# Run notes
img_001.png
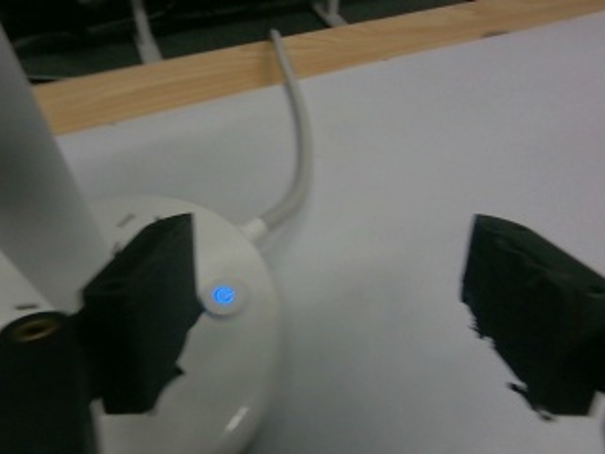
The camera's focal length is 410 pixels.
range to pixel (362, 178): 23 cm.
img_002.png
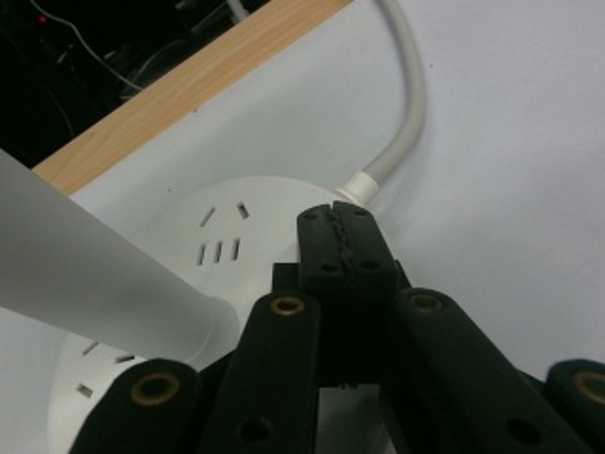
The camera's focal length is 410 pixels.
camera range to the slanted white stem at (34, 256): 7 cm.
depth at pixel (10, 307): 7 cm.
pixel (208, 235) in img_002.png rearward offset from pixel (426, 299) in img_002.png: 6 cm.
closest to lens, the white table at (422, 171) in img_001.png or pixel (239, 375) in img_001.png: Pixel (239, 375) in img_001.png.
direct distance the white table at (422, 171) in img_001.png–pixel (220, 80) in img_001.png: 17 cm.
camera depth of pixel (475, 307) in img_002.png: 12 cm.
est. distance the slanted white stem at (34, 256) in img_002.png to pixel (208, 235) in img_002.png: 7 cm.
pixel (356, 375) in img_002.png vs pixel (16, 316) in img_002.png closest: Pixel (356, 375) in img_002.png.
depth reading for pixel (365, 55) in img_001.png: 34 cm.
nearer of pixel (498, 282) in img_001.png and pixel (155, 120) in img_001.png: Pixel (498, 282) in img_001.png.
